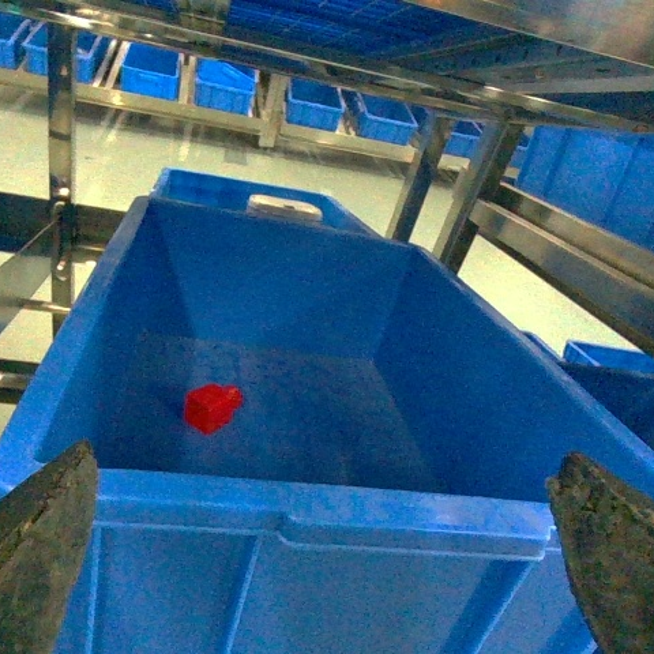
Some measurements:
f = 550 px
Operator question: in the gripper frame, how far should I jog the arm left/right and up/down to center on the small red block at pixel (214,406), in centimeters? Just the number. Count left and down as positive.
7.5, 24.8
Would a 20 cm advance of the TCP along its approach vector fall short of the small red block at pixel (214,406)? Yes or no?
yes
